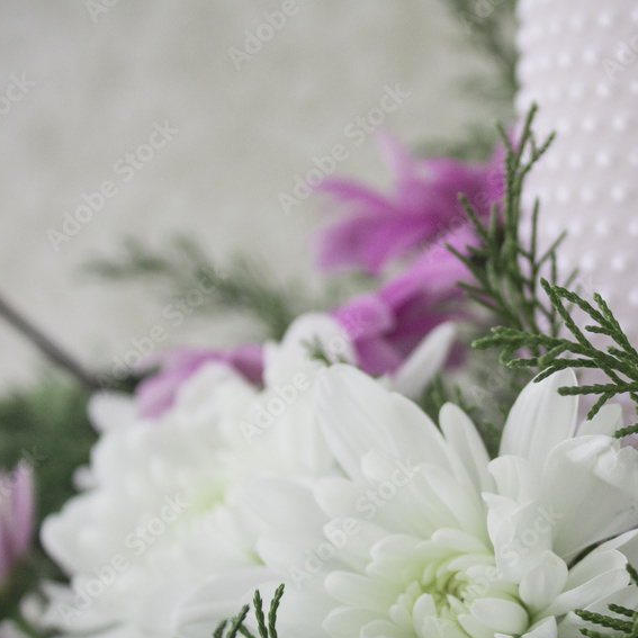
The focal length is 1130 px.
**Report the depth value at the green needle foliage sprig near (212, 282). Use centimeters. Format: JSON**
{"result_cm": 24.4}

